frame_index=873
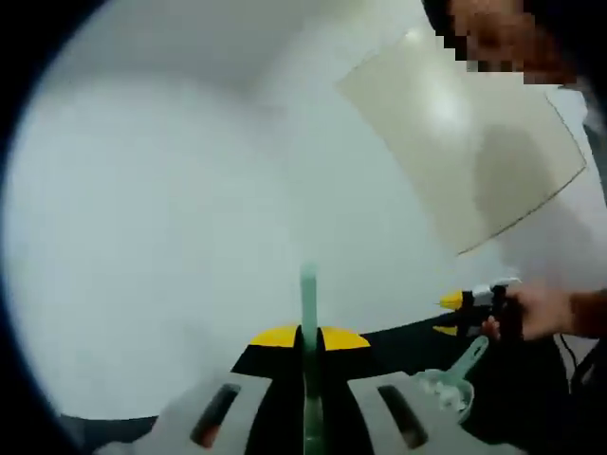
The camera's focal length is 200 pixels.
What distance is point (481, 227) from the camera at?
38.3 centimeters.
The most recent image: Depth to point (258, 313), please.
62.0 centimeters.
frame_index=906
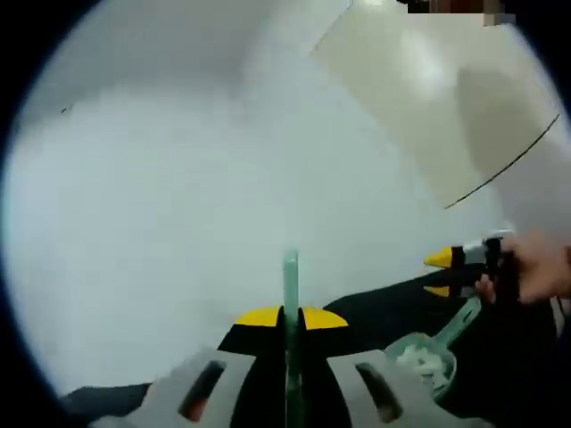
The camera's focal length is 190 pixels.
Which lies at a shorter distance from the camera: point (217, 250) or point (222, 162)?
Point (217, 250).
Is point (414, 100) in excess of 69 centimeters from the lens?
No.
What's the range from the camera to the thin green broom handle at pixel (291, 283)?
10.0 centimeters.
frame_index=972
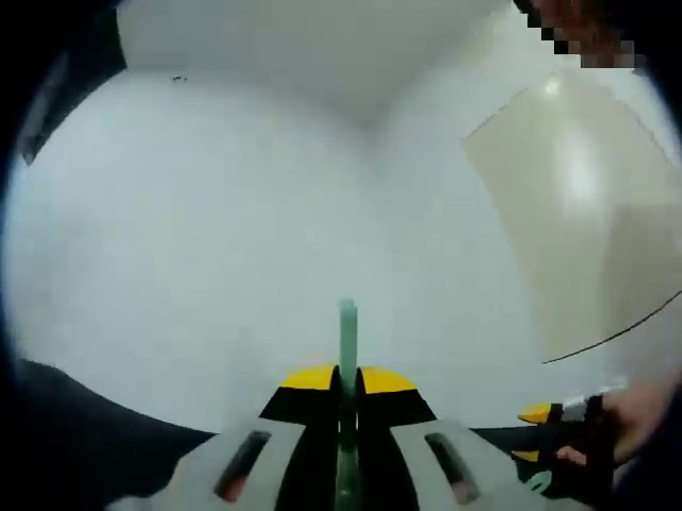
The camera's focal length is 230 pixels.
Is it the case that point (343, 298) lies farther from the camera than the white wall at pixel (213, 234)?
Yes.
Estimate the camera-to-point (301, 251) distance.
77.9 centimeters.
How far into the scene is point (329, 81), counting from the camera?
103.0 centimeters.
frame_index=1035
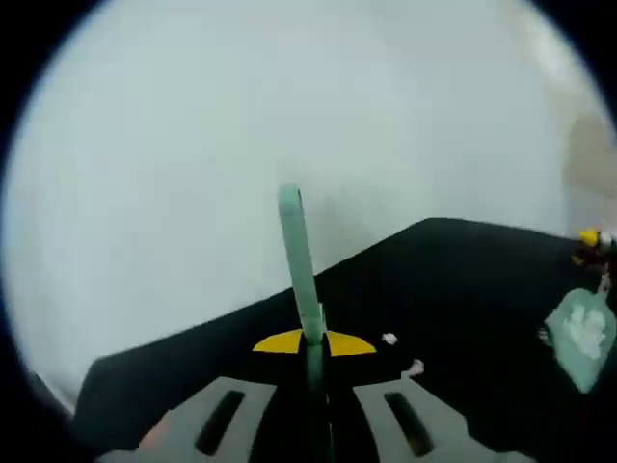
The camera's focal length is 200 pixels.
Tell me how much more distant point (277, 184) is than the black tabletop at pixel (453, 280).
11.0 centimeters.
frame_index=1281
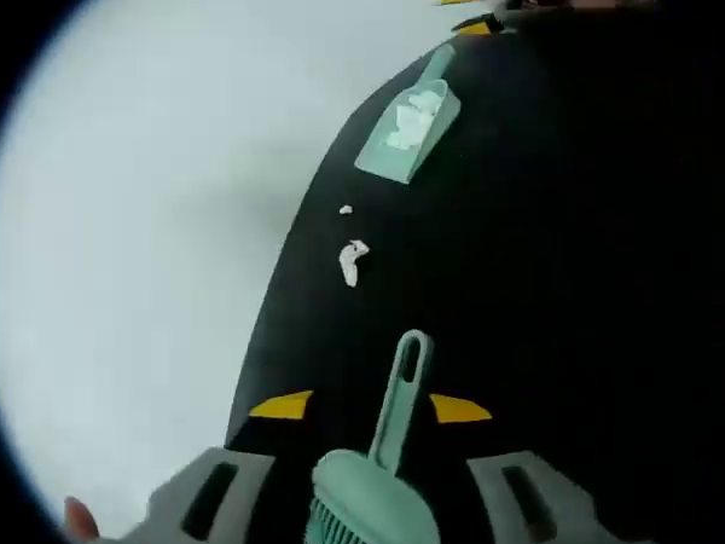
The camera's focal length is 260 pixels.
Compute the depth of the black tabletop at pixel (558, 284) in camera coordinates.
9.0 centimeters.
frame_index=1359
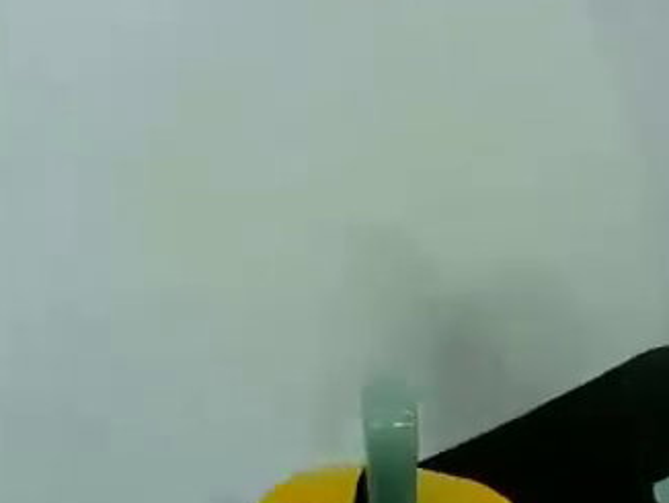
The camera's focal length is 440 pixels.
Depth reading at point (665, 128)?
56.1 centimeters.
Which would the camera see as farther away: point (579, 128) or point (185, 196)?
Point (579, 128).
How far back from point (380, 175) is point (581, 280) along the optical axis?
8.6 centimeters.
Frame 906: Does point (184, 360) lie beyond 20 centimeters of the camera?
Yes.
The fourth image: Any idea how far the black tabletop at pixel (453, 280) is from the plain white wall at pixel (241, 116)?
52.5 centimeters.
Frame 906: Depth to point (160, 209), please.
56.1 centimeters.
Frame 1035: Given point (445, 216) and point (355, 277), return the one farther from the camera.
Point (445, 216).
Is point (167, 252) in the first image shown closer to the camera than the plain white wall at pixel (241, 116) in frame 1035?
No.
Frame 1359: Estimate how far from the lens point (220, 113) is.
44.0 centimeters.
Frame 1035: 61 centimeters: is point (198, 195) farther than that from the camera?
No.
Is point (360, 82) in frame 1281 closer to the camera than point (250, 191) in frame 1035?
No.
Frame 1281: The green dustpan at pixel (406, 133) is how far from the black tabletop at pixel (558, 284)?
25.2 centimeters.
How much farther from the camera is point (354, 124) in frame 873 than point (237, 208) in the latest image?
21.2 centimeters.
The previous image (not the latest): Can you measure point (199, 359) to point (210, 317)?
8.7 centimeters.
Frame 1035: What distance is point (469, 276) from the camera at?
29.7 centimeters.
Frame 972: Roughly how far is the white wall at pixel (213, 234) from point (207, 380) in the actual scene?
44.4 centimeters.
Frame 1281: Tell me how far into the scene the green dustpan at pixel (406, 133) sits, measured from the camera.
27.2 centimeters.
